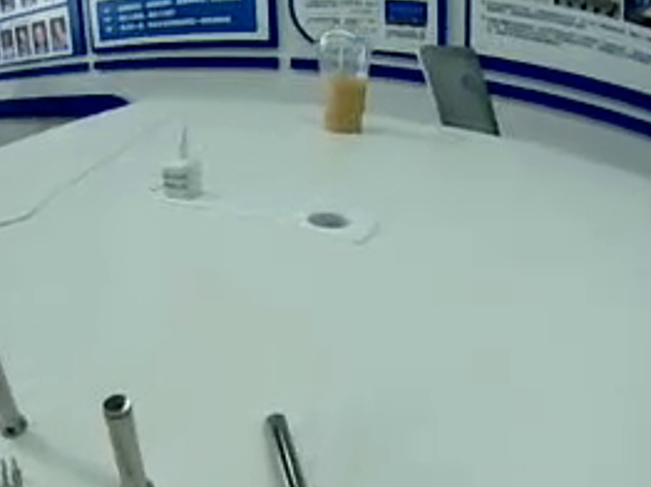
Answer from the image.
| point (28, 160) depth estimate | 733 millimetres |
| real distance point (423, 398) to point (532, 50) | 1956 millimetres |
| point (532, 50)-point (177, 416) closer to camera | Point (177, 416) |
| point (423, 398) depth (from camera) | 287 millimetres |
